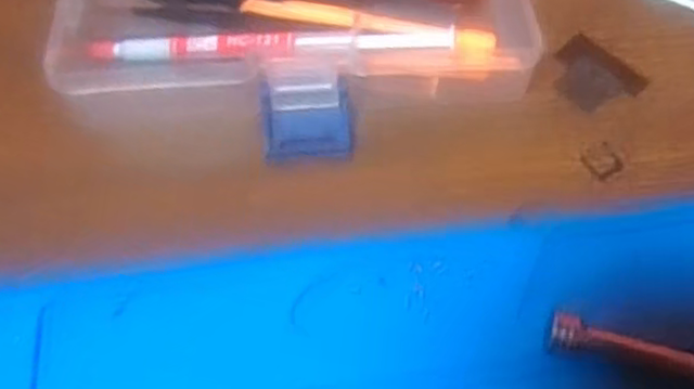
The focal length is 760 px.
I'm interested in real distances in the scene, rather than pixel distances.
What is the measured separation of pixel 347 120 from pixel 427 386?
0.273 ft

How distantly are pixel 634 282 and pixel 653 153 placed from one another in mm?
46

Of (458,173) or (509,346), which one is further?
(458,173)

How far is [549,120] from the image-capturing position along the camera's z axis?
238mm

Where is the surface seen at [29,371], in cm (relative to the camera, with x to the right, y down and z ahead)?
(-8.0, 4.5, 20.4)

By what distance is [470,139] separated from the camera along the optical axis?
23.6cm

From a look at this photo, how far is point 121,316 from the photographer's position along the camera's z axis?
0.210m

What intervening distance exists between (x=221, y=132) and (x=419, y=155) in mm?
60

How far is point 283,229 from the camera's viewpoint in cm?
22.1

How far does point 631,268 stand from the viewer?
211 mm

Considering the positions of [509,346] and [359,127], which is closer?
[509,346]

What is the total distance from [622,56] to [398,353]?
5.05 inches

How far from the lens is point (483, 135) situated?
9.32 inches

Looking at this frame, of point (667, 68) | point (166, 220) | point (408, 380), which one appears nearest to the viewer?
point (408, 380)

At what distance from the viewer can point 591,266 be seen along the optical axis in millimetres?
212

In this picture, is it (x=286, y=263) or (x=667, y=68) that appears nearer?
(x=286, y=263)

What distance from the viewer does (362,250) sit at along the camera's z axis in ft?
0.712

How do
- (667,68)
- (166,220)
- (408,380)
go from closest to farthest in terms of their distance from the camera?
(408,380) → (166,220) → (667,68)

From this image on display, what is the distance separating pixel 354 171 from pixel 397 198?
1.6 cm

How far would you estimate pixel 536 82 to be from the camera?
244 millimetres

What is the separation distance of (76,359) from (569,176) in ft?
0.483

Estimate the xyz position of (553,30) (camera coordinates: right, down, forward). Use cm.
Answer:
(7.1, -5.6, 25.5)

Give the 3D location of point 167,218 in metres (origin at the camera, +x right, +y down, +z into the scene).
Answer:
(-0.051, 0.007, 0.224)
